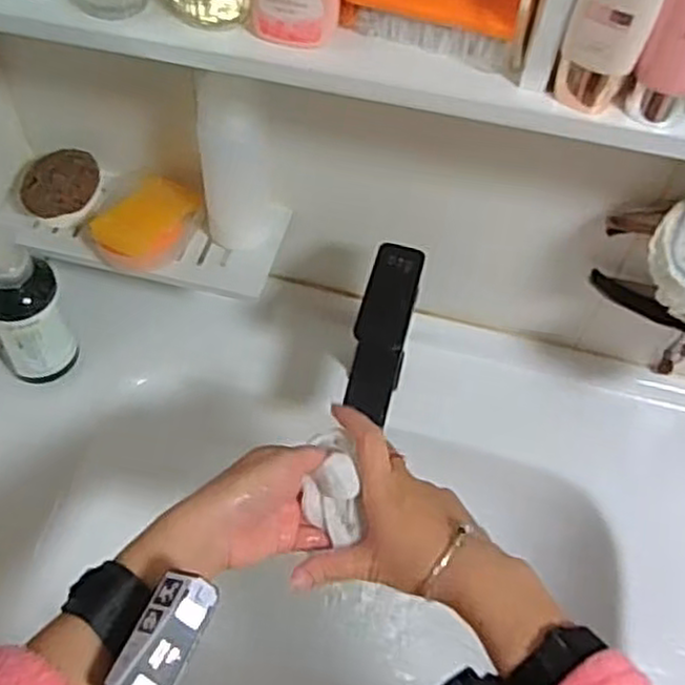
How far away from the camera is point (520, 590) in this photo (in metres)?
0.46

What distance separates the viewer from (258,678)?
2.334 feet

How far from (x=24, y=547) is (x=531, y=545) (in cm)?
47.8

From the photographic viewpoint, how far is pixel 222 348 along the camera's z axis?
30.87 inches

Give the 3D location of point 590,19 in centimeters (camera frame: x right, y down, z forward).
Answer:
(13.4, -17.8, 40.6)

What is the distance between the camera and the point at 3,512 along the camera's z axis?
68.0 centimetres

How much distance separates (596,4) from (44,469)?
0.60 metres

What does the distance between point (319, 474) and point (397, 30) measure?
0.980 feet

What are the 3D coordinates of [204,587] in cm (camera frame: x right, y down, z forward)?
(-7.5, 12.8, 39.6)

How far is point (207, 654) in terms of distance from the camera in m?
0.70

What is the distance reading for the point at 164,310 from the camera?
2.557 ft

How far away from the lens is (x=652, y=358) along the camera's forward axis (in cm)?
77.9

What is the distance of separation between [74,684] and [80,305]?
1.495ft

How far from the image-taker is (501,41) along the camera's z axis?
45.0 cm

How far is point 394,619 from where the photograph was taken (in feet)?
2.55

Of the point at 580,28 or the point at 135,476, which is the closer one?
the point at 580,28

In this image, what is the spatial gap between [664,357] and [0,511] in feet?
2.17

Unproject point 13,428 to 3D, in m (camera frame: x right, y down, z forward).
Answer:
(-0.333, 0.084, 0.728)

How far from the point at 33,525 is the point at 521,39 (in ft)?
1.92
